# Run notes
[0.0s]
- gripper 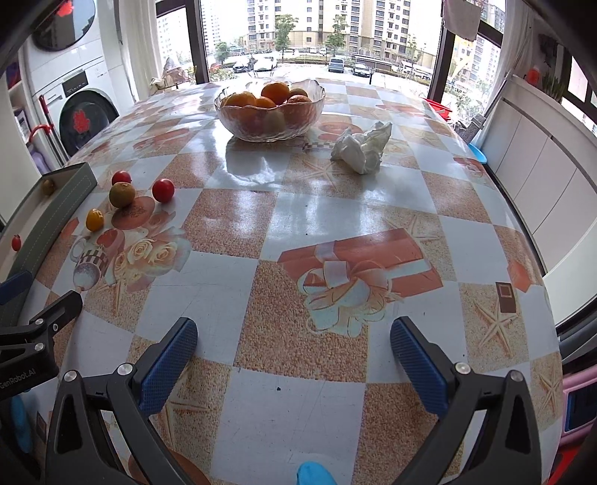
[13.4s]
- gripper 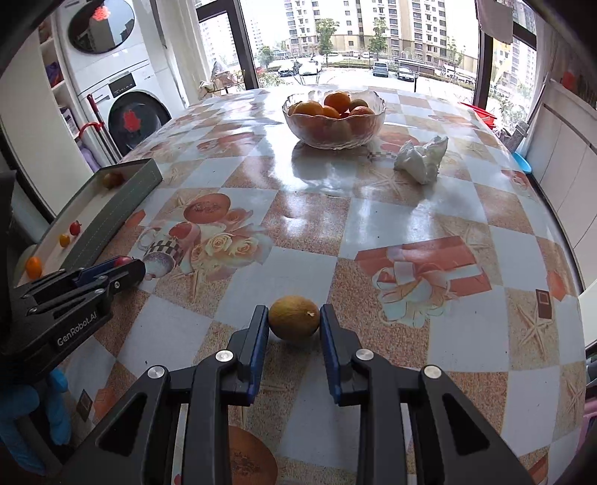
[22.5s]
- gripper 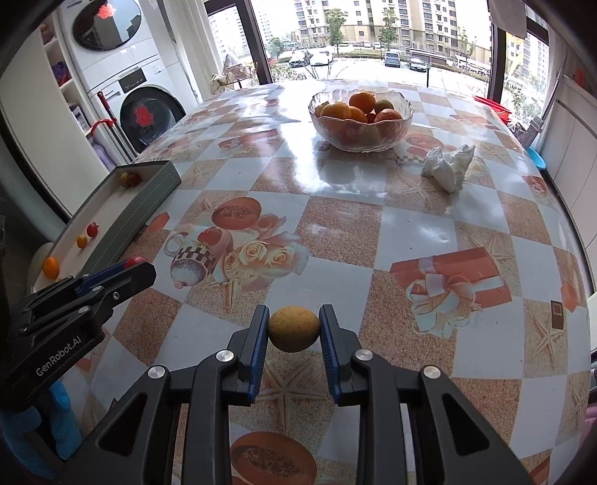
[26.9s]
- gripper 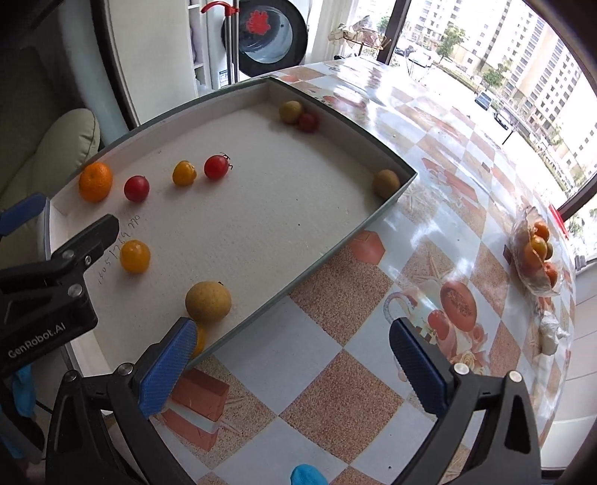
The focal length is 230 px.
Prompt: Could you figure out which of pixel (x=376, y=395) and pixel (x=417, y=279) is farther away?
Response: pixel (x=417, y=279)

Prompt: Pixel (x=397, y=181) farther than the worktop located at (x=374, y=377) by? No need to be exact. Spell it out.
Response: four centimetres

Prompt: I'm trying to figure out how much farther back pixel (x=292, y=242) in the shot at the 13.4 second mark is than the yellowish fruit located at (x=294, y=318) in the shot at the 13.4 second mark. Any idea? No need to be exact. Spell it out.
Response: six centimetres

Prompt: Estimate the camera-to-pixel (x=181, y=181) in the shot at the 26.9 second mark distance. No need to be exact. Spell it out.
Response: seventeen centimetres

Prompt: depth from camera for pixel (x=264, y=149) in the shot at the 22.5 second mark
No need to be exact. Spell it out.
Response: twenty-seven centimetres

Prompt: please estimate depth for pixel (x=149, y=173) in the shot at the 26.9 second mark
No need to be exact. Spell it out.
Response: eighteen centimetres

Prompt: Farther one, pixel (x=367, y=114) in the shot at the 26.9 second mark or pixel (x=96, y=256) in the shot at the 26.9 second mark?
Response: pixel (x=367, y=114) in the shot at the 26.9 second mark

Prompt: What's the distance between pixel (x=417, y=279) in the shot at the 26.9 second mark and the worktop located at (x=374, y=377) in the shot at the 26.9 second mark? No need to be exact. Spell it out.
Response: eight centimetres

